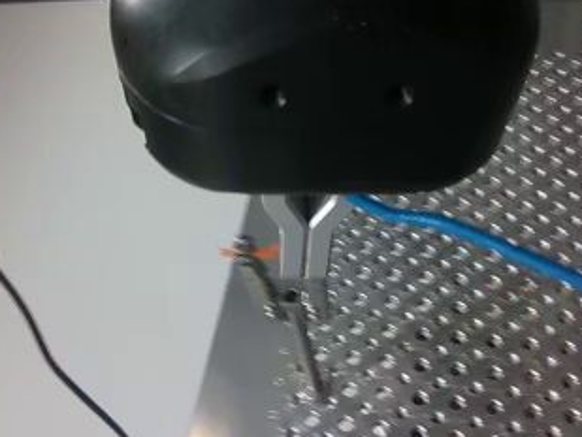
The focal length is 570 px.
Quick one: depth of point (61, 287) (mm)?
Answer: Roughly 437 mm
What's the distance to point (530, 115) from the camera position (mm)?
Answer: Roughly 439 mm
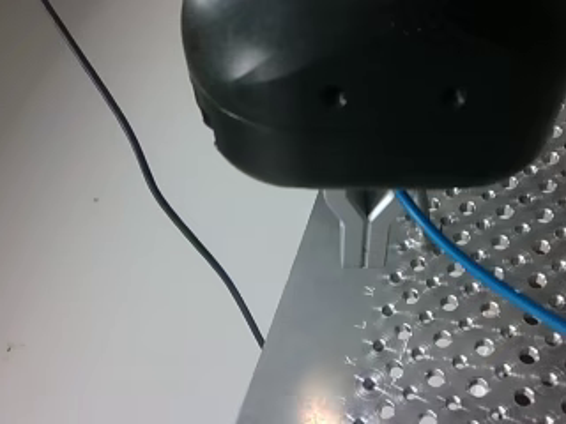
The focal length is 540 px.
Quick one: depth of point (435, 403) (mm)?
Answer: Roughly 247 mm
What's the distance to point (501, 338) from the camera position (mm)?
Answer: Roughly 254 mm
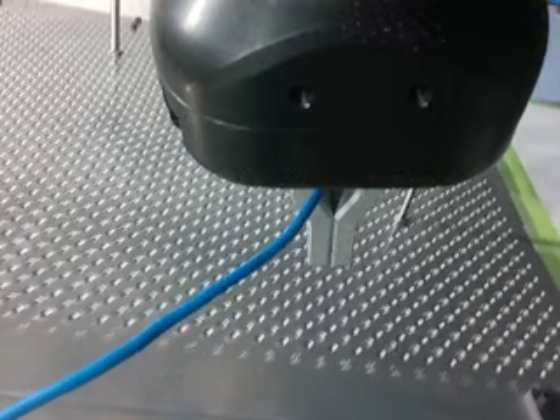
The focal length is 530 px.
Quick one: depth of point (161, 371) (mm)?
Answer: Roughly 374 mm
What's the distance to point (70, 301) from the camera position (mm)?
Answer: Roughly 411 mm
